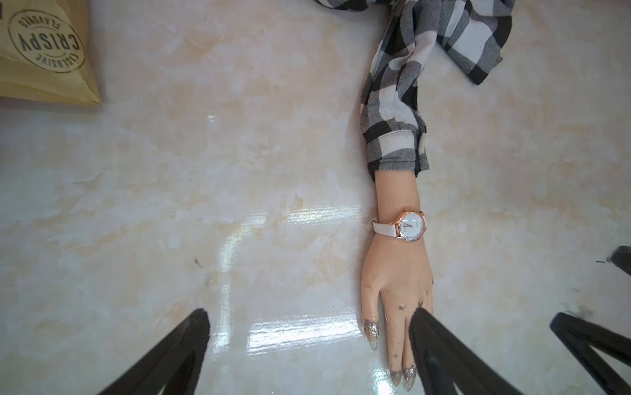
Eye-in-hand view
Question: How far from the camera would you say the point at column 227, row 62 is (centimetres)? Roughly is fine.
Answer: roughly 26 centimetres

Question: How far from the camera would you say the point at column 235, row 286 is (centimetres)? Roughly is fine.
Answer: roughly 24 centimetres

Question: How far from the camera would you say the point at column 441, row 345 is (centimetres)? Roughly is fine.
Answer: roughly 7 centimetres

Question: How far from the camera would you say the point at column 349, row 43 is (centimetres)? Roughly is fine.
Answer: roughly 28 centimetres

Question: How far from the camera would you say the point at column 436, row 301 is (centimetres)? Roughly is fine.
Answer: roughly 28 centimetres

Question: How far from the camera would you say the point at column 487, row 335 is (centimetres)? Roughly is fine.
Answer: roughly 28 centimetres

